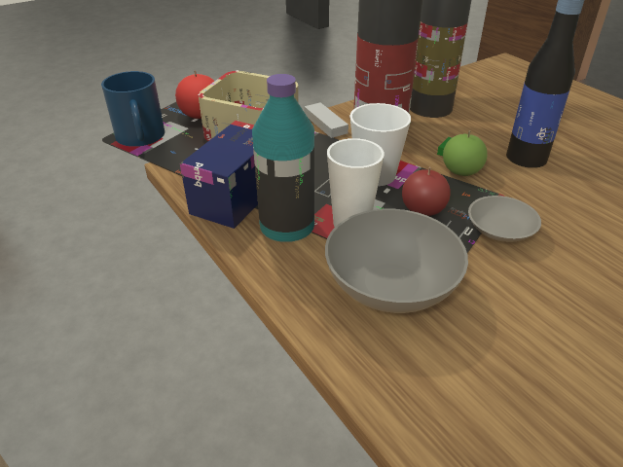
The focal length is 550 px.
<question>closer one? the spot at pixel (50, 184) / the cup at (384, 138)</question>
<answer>The cup at (384, 138)</answer>
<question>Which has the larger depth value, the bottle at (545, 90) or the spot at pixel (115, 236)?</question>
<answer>The spot at pixel (115, 236)</answer>
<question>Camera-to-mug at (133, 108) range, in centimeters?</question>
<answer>77.9 cm</answer>
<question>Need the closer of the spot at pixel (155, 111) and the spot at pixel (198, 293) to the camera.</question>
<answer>The spot at pixel (155, 111)</answer>
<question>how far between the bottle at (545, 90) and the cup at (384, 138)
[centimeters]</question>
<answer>23.1 cm</answer>
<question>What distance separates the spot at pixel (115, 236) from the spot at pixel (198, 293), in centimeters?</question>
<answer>47.0 cm</answer>
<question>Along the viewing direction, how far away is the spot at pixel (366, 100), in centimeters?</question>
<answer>81.6 cm</answer>
